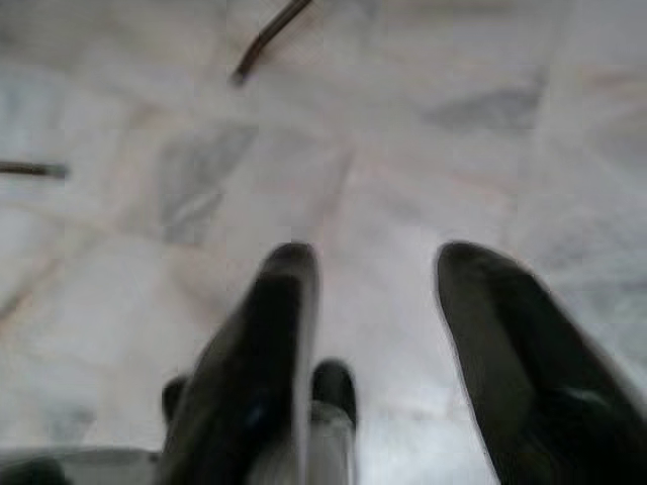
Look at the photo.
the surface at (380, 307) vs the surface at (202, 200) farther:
The surface at (202, 200)
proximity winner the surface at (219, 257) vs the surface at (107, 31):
The surface at (219, 257)
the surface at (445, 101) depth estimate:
77.0 cm
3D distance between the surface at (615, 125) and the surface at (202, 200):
76.8 cm
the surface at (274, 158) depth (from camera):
74.5 cm
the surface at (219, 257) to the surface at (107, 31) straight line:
56.0 cm
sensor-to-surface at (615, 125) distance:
74.7 cm
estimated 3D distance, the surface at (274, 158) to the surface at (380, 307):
33.0 cm
